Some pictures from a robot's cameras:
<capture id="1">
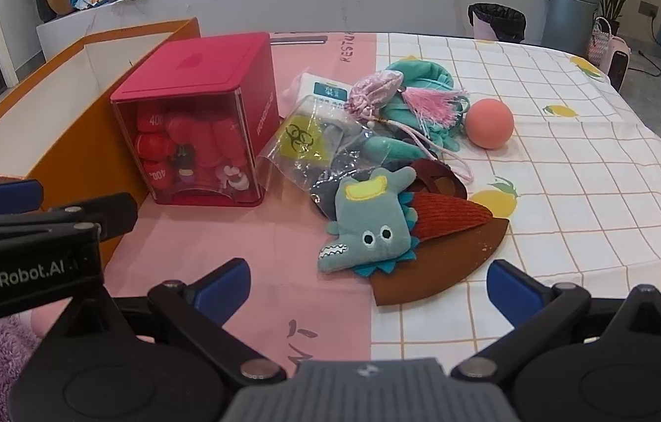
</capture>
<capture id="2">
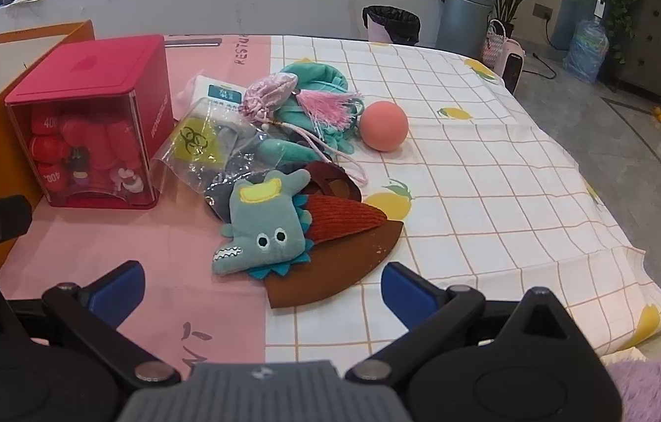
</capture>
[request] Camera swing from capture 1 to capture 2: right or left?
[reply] right
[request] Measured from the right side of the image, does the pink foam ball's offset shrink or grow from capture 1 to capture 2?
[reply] grow
